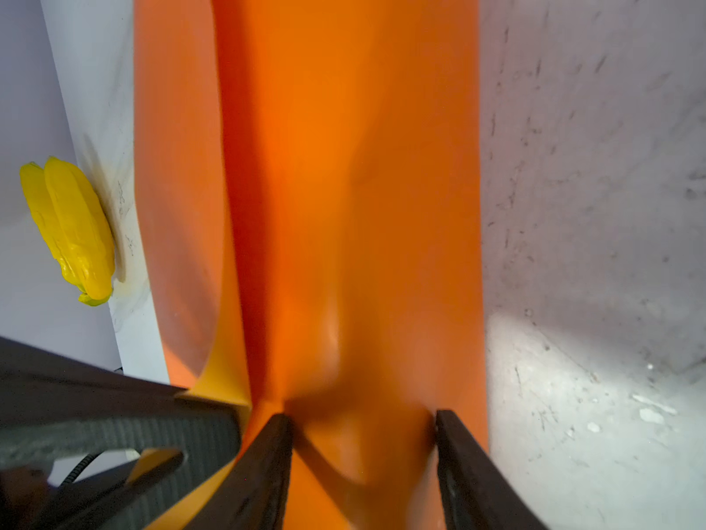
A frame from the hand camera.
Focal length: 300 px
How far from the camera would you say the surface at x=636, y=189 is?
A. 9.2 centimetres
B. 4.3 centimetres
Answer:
A
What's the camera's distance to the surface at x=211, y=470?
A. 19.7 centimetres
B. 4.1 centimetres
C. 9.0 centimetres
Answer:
C
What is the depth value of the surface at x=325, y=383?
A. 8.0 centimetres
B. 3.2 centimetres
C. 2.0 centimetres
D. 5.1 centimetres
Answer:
A
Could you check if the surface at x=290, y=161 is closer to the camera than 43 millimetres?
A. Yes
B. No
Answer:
B
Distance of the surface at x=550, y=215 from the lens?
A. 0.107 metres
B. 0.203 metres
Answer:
A
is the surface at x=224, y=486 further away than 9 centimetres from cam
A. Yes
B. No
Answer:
B
